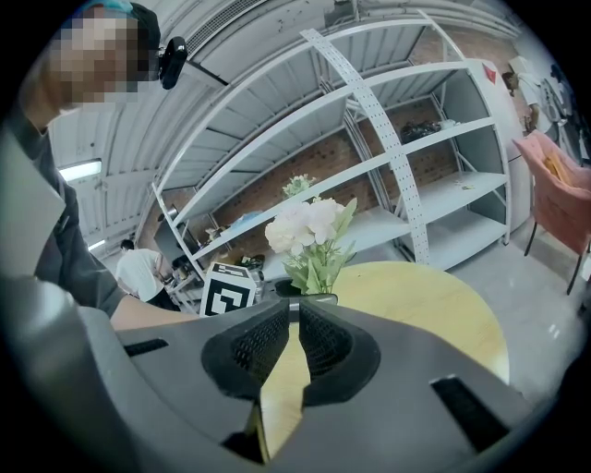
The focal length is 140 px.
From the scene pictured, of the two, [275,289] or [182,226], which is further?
[182,226]

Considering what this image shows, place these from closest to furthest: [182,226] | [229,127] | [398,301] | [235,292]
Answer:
[235,292] < [398,301] < [229,127] < [182,226]

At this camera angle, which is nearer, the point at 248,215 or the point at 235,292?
the point at 235,292

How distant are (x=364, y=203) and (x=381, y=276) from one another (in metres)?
1.140

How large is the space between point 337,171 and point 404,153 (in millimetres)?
749

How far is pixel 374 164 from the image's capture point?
2.101 ft

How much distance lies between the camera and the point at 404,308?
9.52 inches

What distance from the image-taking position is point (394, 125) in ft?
3.156

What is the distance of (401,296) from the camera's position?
0.898ft

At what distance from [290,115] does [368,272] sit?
850mm

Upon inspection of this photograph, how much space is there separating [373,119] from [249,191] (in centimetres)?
139.4

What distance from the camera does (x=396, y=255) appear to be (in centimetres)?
116.3

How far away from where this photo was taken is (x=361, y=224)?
1075 mm

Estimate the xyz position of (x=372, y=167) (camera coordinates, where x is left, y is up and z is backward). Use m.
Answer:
(-0.410, 0.353, -0.649)

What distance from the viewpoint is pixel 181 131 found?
1.327 m

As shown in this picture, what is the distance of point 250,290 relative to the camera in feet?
0.506

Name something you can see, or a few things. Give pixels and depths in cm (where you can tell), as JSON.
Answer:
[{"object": "flowers", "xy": [305, 222], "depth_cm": 18.7}, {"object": "person", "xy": [143, 273]}]

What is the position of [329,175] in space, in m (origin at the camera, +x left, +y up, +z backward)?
(-0.336, 0.581, -1.319)
